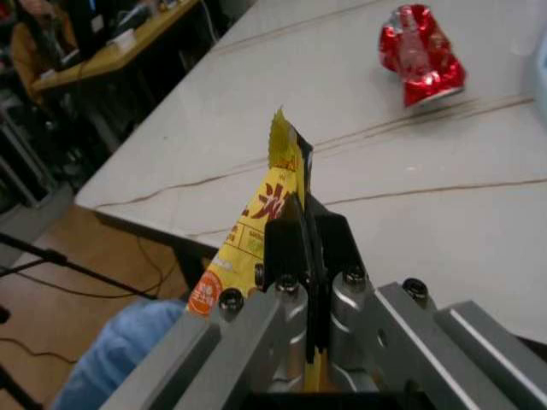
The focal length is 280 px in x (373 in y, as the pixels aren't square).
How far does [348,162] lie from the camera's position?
0.285 meters

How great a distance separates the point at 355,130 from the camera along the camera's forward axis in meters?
0.311

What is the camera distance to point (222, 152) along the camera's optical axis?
0.385m

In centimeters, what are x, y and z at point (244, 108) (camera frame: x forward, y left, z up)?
(44.3, 4.0, 11.5)

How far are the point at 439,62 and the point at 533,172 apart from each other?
10.7 centimetres

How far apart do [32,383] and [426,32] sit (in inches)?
70.72

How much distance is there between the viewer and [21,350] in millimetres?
1438

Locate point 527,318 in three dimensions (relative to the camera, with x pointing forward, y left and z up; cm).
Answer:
(15.7, -14.9, -5.0)

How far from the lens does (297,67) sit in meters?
0.461

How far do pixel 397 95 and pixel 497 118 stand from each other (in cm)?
10.1

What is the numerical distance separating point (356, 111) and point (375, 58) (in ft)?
0.330

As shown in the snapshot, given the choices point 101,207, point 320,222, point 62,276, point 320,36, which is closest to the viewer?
point 320,222

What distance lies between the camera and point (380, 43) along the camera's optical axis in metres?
0.332

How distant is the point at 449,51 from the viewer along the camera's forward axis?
0.264 meters

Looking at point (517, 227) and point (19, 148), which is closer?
point (517, 227)

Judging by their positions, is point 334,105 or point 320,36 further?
point 320,36

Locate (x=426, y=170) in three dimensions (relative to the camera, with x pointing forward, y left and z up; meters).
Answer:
(0.244, -0.139, 0.022)

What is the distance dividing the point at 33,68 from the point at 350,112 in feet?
7.175

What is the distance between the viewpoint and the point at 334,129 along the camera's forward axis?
12.84 inches

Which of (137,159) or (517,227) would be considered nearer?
(517,227)

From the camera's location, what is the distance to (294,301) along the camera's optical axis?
8.7cm

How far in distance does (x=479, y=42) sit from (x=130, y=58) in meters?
1.326

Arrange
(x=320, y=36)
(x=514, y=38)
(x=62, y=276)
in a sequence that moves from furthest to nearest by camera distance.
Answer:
(x=62, y=276) → (x=320, y=36) → (x=514, y=38)
